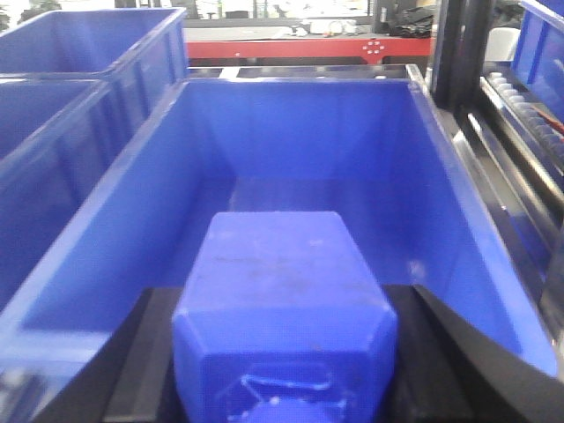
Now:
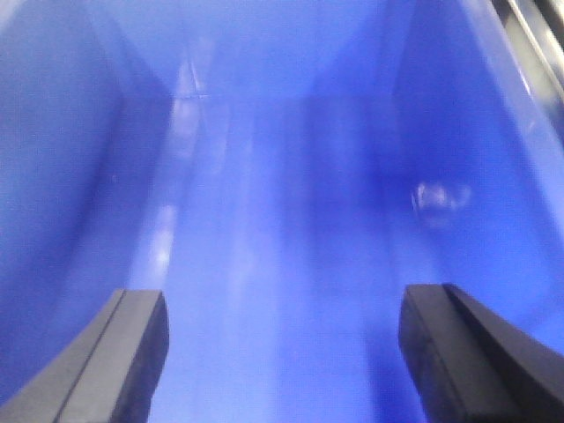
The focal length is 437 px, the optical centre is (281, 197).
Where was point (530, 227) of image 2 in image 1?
[451, 217]
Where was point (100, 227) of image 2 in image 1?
[187, 249]
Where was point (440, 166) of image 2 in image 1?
[415, 212]
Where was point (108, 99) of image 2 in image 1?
[196, 173]
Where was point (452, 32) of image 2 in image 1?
[417, 131]
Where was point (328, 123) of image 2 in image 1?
[343, 195]
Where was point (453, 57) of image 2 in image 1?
[418, 144]
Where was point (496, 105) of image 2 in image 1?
[436, 162]
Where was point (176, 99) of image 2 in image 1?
[238, 179]
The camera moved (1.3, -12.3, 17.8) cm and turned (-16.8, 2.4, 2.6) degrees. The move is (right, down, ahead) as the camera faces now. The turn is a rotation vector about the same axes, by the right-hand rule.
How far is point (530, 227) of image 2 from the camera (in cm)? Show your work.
Same point in image 1: (451, 217)
Lens distortion: small
With the camera's turn undone = (451, 217) rotated by (16.8, -2.4, -2.6) degrees = (433, 80)
Shift in y = 80 - 227 = -147 px
Pixels from centre = 80 - 197 = -117 px
Depth = (focal length * move down - pixels from centre * move ahead) / shift = (437 * (-12.3) - (-117) * 17.8) / (-147) = (-5375.1 - (-2082.6)) / (-147) = -3292.5 / (-147) = 22.4 cm
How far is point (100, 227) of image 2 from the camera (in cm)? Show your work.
Same point in image 1: (187, 249)
Lens distortion: small
With the camera's turn undone = (187, 249) rotated by (16.8, -2.4, -2.6) degrees = (166, 124)
Shift in y = 124 - 227 = -103 px
Pixels from centre = 124 - 197 = -73 px
Depth = (focal length * move down - pixels from centre * move ahead) / shift = (437 * (-12.3) - (-73) * 17.8) / (-103) = (-5375.1 - (-1299.4)) / (-103) = -4075.7 / (-103) = 39.6 cm
